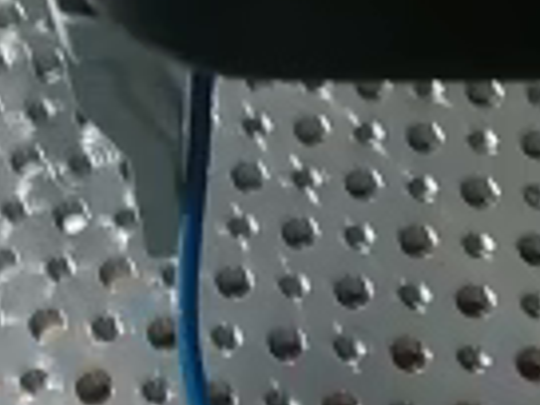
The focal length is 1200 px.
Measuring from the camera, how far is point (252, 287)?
285mm

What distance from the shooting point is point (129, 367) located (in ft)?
0.913

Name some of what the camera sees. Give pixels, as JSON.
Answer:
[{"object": "cable", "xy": [192, 363]}]

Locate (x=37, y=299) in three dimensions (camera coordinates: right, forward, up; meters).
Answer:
(-0.055, 0.288, -0.023)

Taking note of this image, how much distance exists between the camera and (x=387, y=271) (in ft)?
0.929

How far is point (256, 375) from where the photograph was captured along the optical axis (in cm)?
27.5

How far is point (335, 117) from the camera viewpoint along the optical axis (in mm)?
303

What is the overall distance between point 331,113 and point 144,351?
0.076m

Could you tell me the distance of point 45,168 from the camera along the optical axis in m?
0.305

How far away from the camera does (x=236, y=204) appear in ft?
0.965

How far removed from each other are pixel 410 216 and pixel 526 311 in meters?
0.035

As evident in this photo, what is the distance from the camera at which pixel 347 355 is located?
10.97 inches

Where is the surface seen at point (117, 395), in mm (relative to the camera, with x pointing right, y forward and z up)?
(-35, 275, -44)
